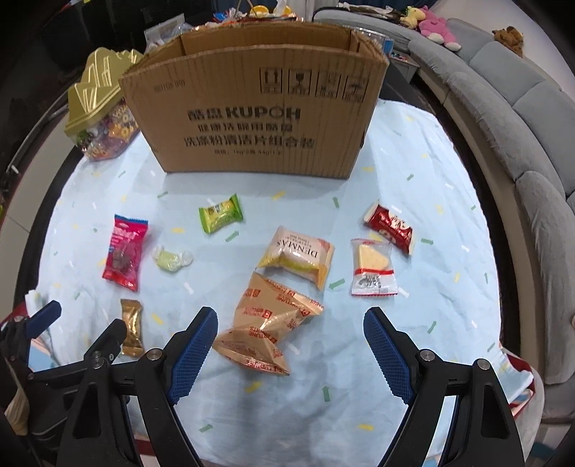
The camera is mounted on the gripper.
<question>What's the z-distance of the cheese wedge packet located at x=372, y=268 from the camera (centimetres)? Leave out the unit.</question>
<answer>19.5</answer>
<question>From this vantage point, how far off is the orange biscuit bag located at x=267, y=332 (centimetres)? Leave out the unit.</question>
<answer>14.5</answer>
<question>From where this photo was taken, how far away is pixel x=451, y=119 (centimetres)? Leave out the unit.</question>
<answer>83.6</answer>
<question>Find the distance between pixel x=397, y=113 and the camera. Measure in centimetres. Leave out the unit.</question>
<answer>30.8</answer>
